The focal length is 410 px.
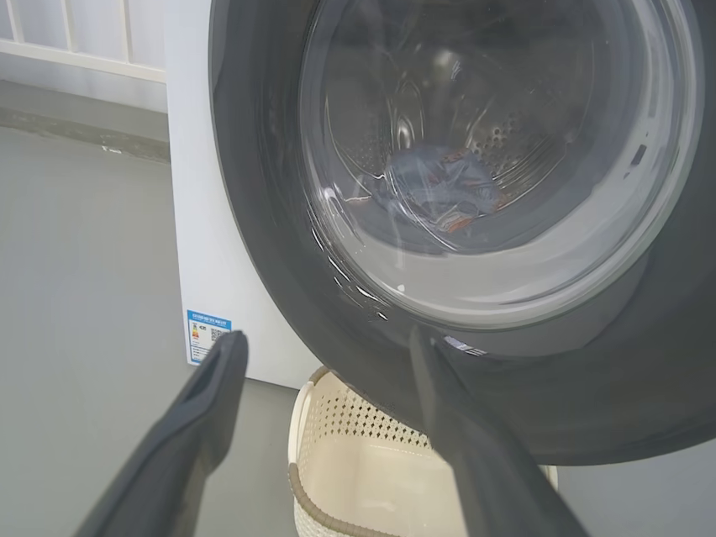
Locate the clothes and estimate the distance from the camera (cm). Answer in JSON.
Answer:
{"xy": [443, 187], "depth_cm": 51.1}

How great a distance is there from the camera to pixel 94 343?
624mm

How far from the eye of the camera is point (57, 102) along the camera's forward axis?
1.108m

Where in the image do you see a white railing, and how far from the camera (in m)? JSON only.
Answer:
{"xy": [13, 23], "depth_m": 1.031}

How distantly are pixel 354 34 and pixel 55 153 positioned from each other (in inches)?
39.15

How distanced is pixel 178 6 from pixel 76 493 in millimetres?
536

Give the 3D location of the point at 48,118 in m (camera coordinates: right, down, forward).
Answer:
(-0.820, -0.399, 1.027)

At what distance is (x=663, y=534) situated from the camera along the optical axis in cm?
55.3

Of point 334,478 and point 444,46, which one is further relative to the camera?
point 334,478

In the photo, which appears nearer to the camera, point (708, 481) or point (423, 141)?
point (423, 141)

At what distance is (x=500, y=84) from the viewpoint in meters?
0.429

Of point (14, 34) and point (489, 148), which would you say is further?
point (14, 34)

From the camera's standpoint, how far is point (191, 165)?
0.439 m

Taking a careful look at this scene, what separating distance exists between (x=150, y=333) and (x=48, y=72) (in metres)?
0.993

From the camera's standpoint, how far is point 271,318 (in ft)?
1.777

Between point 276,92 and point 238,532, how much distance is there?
47.8cm

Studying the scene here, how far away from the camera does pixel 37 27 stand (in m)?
1.036

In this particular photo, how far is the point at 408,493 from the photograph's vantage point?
0.547 meters

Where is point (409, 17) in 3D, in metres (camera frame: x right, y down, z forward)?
(0.050, -0.240, 0.387)
